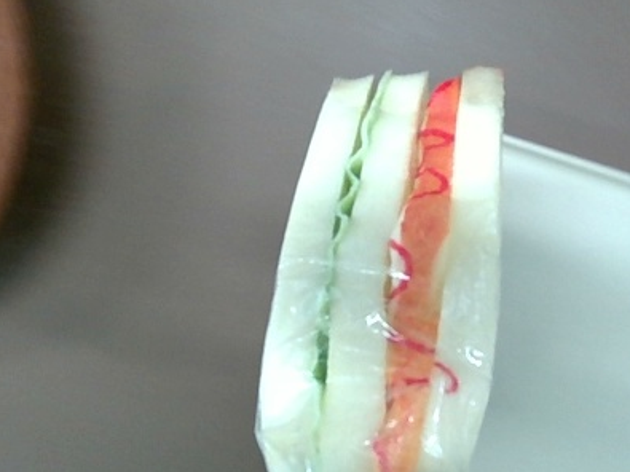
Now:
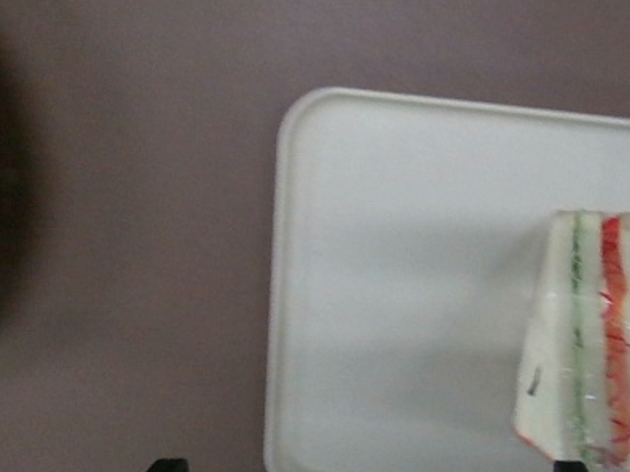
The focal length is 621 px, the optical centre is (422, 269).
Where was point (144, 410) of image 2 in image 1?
[147, 418]
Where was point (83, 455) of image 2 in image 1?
[66, 455]
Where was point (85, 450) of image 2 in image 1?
[69, 450]
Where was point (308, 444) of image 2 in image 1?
out of view
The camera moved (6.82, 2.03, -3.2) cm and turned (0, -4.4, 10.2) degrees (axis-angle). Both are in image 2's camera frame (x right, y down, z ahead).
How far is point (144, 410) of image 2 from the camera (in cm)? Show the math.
In image 1: (147, 418)
Lens distortion: small
Without the rotation = (147, 418) rotated by (0, 4.4, -10.2) degrees = (231, 455)
Disparity in x = 231 - 144 = 87 px
Pixels from centre = 231 - 422 = -191 px
Depth = (focal length * move right - pixels from centre * move ahead) / disparity = (621 * 6.82 - (-191) * (-3.2)) / 87 = (4235.22 - 611.2) / 87 = 3624.02 / 87 = 41.7 cm
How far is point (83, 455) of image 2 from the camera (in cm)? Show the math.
In image 1: (66, 455)
Lens distortion: small
Without the rotation = (66, 455) rotated by (0, 4.4, -10.2) degrees = (163, 502)
Disparity in x = 163 - 83 = 80 px
Pixels from centre = 163 - 422 = -259 px
Depth = (focal length * move right - pixels from centre * move ahead) / disparity = (621 * 6.82 - (-259) * (-3.2)) / 80 = (4235.22 - 828.8) / 80 = 3406.42 / 80 = 42.6 cm
